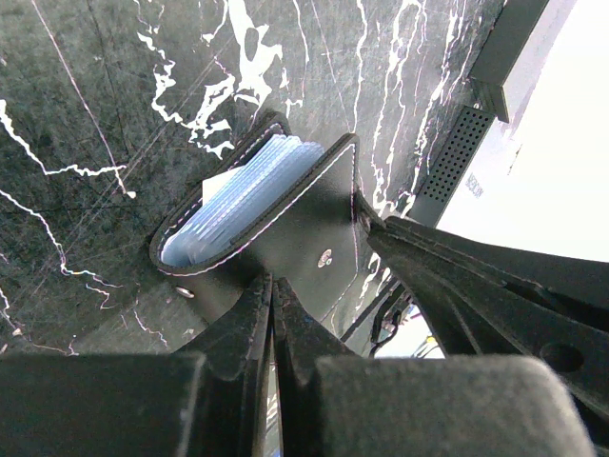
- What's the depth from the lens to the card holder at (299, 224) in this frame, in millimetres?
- 141 mm
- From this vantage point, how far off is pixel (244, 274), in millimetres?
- 132 mm
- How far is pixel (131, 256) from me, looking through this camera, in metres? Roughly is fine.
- 0.13 m
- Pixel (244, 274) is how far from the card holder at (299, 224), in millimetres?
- 26 mm
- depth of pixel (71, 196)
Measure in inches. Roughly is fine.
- 4 in
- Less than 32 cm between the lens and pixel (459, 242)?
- yes
